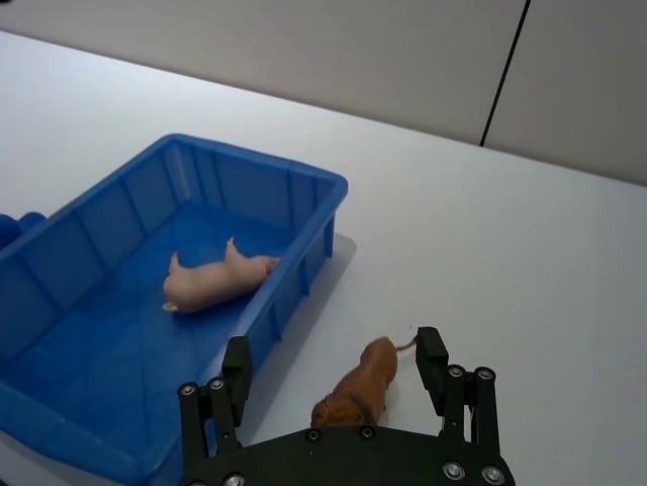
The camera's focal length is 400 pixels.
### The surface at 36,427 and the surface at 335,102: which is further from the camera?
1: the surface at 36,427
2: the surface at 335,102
2

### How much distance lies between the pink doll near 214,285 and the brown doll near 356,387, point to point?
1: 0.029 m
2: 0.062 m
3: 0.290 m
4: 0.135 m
4

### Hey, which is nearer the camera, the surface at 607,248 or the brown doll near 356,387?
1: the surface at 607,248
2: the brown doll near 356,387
2

